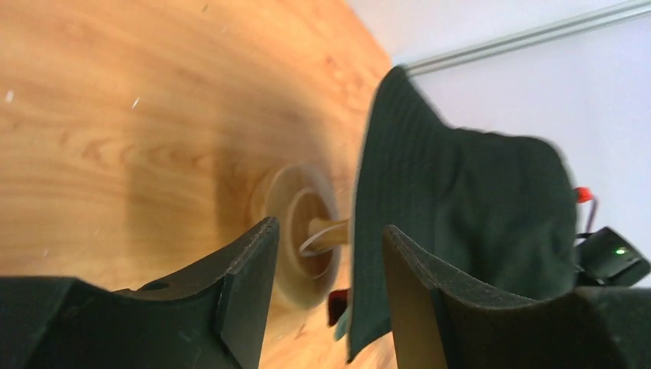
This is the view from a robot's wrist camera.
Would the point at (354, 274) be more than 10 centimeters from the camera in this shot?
Yes.

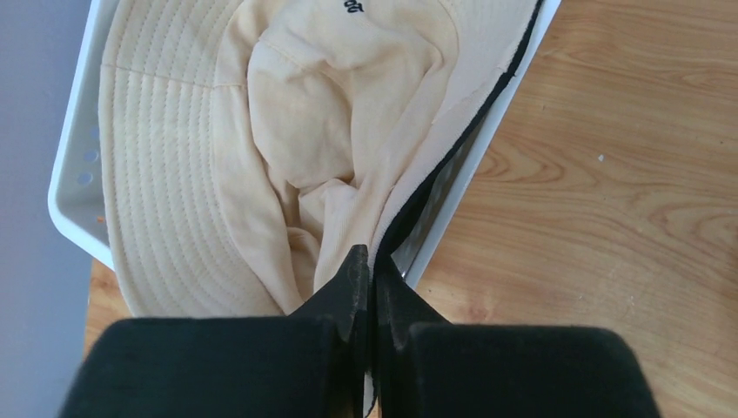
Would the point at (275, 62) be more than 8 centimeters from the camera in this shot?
Yes.

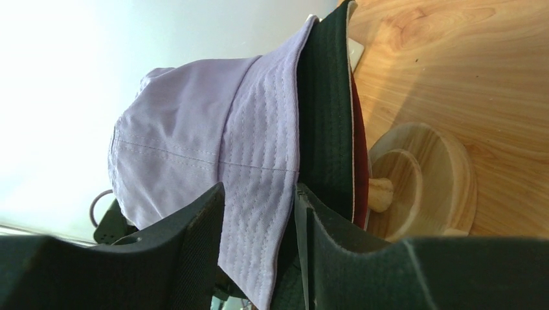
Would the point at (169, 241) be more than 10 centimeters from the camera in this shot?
No.

